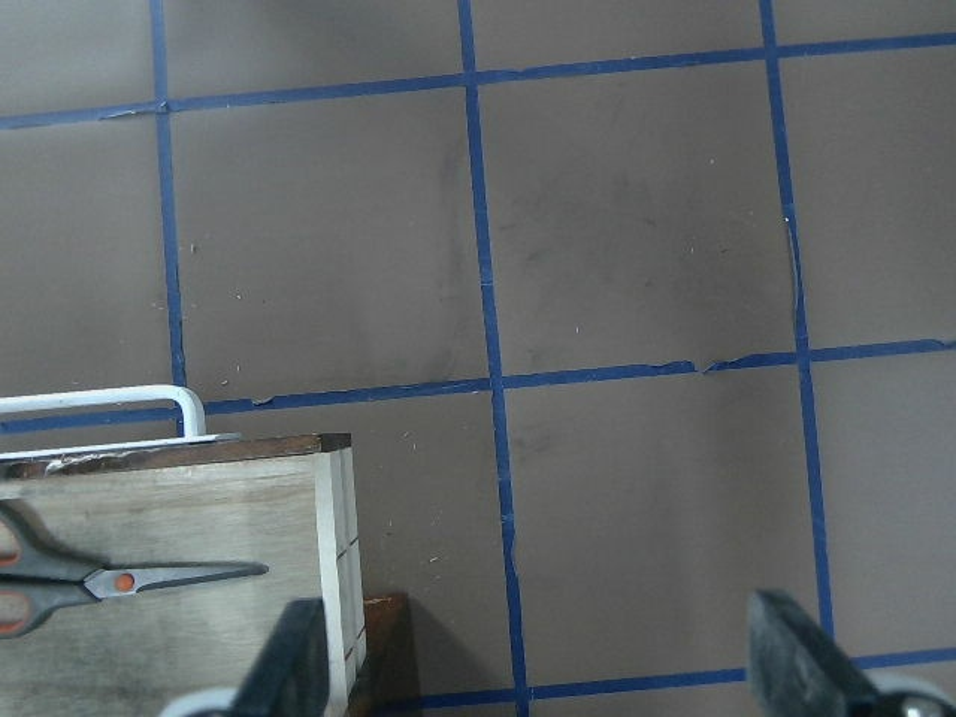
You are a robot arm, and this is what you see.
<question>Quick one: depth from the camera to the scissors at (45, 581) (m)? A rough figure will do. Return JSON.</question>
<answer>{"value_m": 0.40}</answer>
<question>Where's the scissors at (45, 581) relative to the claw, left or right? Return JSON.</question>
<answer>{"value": "left"}</answer>
